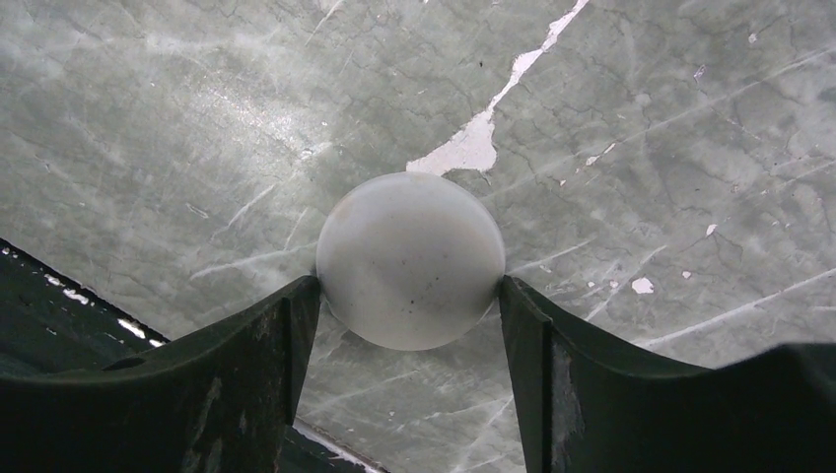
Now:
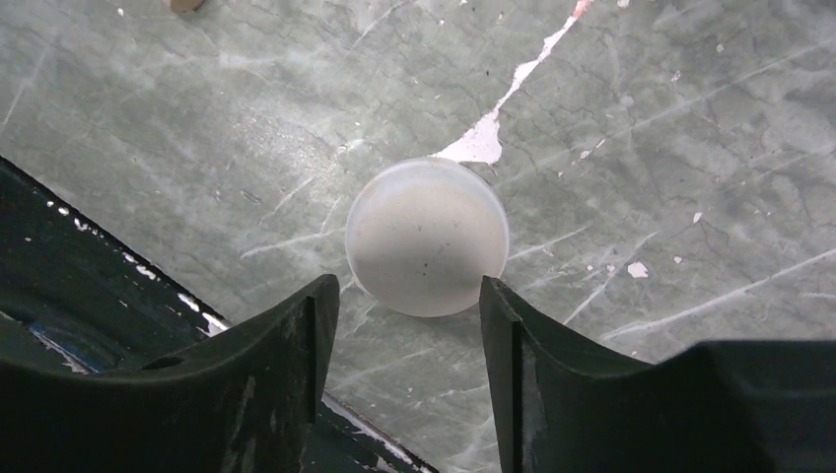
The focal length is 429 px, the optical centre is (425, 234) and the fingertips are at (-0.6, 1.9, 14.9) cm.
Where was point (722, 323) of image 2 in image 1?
[727, 339]
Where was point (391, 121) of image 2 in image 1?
[365, 121]
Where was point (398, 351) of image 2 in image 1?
[378, 374]
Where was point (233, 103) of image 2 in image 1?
[168, 98]
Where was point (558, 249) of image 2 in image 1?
[557, 265]
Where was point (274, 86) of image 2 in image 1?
[219, 77]
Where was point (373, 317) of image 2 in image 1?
[349, 340]
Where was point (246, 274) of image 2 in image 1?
[199, 296]
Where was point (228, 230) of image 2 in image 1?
[173, 247]
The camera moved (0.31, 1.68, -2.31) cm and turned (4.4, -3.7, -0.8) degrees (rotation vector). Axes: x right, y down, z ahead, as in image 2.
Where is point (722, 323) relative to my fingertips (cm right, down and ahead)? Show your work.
Same point in image 1: (727, 339)
Lens distortion: small
Corrected for the turn = (727, 339) rotated by (-4.4, 3.7, 0.8) degrees = (776, 386)
Shift in y = 386 - 323 = 63 px
Pixels from centre = 386 - 234 = 152 px
Depth = (focal length * move down - pixels from centre * move ahead) / shift = (429 * 1.68 - 152 * (-2.31)) / 63 = (720.72 - (-351.12)) / 63 = 1071.84 / 63 = 17.0 cm
Right of the camera = (x - centre x) * depth / focal length = (722 - 425) * 17.0 / 429 = 11.8 cm
Down from the camera = (y - centre y) * depth / focal length = (323 - 234) * 17.0 / 429 = 3.5 cm
Offset = (right, down, depth) - fingertips = (11.8, 3.5, 17.0) - (-0.6, 1.9, 14.9) = (12.4, 1.6, 2.1) cm
Is that point where the fingertips would close? no
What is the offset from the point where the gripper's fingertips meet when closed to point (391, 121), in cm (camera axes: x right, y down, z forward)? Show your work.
Same point in image 1: (365, 121)
Lens distortion: small
Corrected for the turn = (365, 121) rotated by (-4.4, 3.7, 0.8) degrees = (395, 156)
Shift in y = 156 - 121 = 35 px
Pixels from centre = 156 - 234 = -78 px
Depth = (focal length * move down - pixels from centre * move ahead) / shift = (429 * 1.68 - (-78) * (-2.31)) / 35 = (720.72 - 180.18) / 35 = 540.54 / 35 = 15.4 cm
Right of the camera = (x - centre x) * depth / focal length = (391 - 425) * 15.4 / 429 = -1.2 cm
Down from the camera = (y - centre y) * depth / focal length = (121 - 234) * 15.4 / 429 = -4.1 cm
Offset = (right, down, depth) - fingertips = (-1.2, -4.1, 15.4) - (-0.6, 1.9, 14.9) = (-0.6, -6.0, 0.5) cm
Is that point where the fingertips would close? no
